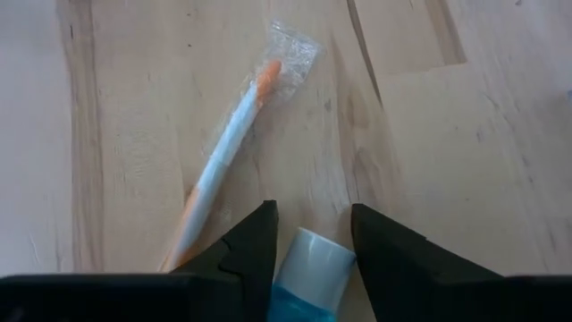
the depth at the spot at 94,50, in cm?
about 12.8 centimeters
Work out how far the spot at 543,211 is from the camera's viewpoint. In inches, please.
about 4.5 inches
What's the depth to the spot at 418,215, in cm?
about 11.3 centimeters
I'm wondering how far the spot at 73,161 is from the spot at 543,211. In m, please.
about 0.189 meters
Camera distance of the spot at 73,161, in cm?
about 11.6 centimeters
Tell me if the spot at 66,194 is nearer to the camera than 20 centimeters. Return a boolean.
true
